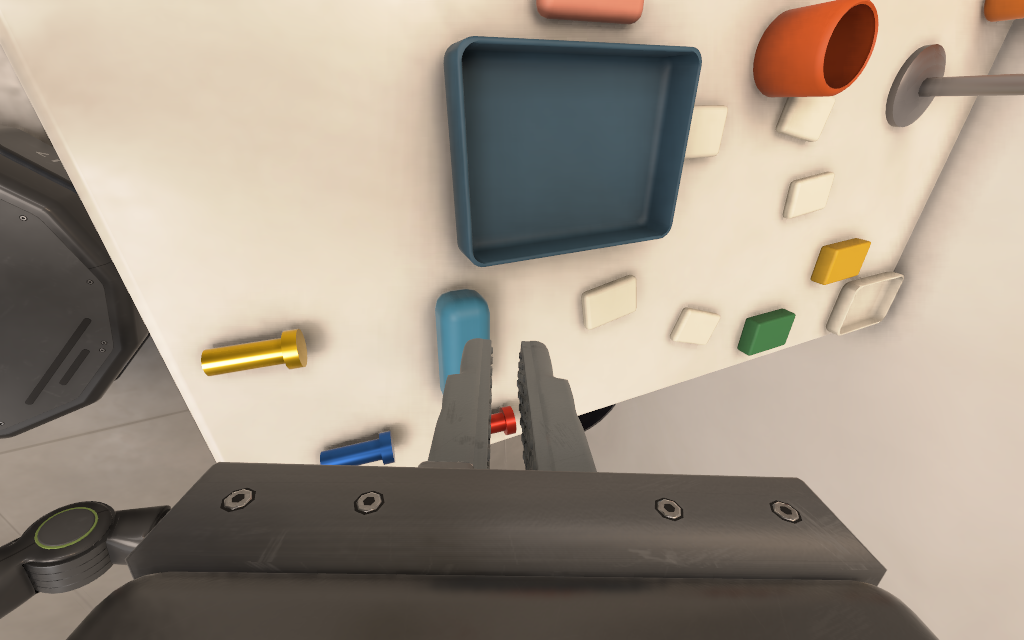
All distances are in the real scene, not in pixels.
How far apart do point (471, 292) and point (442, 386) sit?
74mm

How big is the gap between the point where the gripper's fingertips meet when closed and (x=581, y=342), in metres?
0.204

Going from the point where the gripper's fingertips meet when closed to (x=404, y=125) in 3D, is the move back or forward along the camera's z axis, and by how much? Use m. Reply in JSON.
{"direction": "forward", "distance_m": 0.063}

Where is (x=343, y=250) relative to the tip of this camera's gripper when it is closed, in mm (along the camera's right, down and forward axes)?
(-99, -59, 79)

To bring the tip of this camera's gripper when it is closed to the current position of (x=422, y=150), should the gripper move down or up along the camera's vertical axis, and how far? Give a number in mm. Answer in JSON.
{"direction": "up", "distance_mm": 117}

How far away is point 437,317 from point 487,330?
35mm

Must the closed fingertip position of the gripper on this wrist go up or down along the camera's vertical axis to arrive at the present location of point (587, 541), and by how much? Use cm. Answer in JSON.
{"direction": "down", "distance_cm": 1.7}

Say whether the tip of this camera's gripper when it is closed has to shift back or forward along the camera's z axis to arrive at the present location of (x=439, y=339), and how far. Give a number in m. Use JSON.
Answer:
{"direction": "forward", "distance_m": 0.110}

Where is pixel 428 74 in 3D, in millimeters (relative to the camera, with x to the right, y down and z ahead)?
(-46, -135, 220)

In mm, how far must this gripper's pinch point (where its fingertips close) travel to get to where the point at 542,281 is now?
157

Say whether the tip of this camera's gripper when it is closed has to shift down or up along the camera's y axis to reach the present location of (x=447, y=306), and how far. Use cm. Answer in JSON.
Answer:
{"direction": "up", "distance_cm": 2.6}

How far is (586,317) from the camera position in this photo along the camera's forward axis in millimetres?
335

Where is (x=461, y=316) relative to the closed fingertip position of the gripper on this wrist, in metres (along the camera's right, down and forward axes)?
(-0.030, -0.019, 0.093)

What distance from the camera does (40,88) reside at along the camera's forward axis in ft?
0.546

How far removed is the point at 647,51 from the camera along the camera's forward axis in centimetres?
23.6

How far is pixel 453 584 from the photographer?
5.4 centimetres

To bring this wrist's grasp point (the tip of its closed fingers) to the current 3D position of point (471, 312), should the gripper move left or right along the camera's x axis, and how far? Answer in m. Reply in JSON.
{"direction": "left", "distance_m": 0.023}

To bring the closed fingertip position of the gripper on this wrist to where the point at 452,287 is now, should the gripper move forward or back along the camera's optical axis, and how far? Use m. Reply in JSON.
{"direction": "forward", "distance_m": 0.119}

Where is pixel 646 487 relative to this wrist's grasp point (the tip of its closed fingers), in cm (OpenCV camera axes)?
(2.7, 1.3, -9.0)

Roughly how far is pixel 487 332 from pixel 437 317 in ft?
0.115
